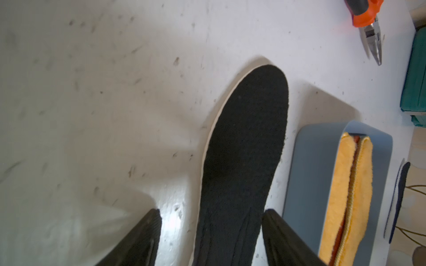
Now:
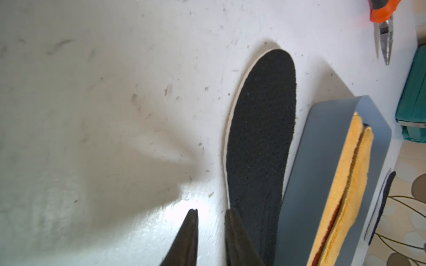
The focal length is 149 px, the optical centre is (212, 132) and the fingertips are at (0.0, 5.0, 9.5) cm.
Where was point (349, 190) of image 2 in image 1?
[352, 208]
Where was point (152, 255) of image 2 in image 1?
out of view
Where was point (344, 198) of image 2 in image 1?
[348, 217]
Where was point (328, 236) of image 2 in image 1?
[336, 255]
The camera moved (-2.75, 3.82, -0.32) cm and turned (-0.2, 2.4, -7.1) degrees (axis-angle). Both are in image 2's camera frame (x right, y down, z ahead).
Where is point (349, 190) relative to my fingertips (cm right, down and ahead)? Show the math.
In image 1: (352, 208)
Lens distortion: small
Corrected for the turn = (352, 208) rotated by (0.2, -2.4, 7.1) degrees = (331, 220)
Parallax in y = 220 - 190 = 30 px
Pixels from centre = 220 - 132 = 88 px
Depth = (focal length * move down - pixels from centre * move ahead) / parallax = (149 * 3.82 - 88 * (-0.32)) / 30 = (569.18 - (-28.16)) / 30 = 597.34 / 30 = 19.9 cm
Right of the camera ~ 18.5 cm
Down from the camera ~ 7.4 cm
From the fingertips = (right, down, depth) - fingertips = (18.5, 7.4, 19.9) - (0.0, 5.0, 9.5) = (18.5, 2.4, 10.4) cm
Is that point where the fingertips would close? no
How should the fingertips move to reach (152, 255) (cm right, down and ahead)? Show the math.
In image 1: out of view, so can't triangulate
Estimated depth ~ 10.2 cm
Right of the camera ~ -4.1 cm
Down from the camera ~ 8.0 cm
From the fingertips = (right, down, depth) - fingertips = (-4.1, 8.0, 10.2) - (0.0, 5.0, 9.5) = (-4.1, 3.0, 0.7) cm
Is that point where the fingertips would close? no
